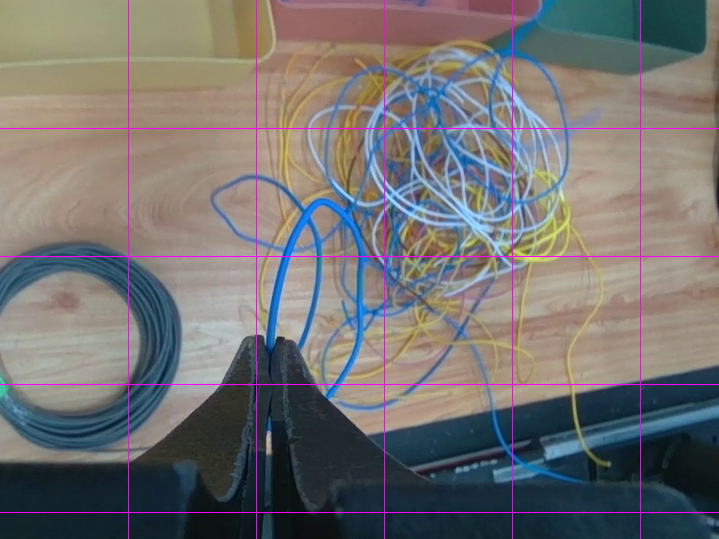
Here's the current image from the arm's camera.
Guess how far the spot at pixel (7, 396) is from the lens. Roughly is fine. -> About 320 millimetres
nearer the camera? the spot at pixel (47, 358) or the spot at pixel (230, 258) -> The spot at pixel (47, 358)
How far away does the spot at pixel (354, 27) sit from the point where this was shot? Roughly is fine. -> About 410 millimetres
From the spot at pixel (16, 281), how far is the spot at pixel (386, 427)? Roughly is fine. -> About 273 millimetres
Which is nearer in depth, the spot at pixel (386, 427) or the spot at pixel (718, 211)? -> The spot at pixel (386, 427)
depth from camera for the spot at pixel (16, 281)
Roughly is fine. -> About 324 millimetres
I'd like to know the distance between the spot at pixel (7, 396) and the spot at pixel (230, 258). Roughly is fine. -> About 158 millimetres
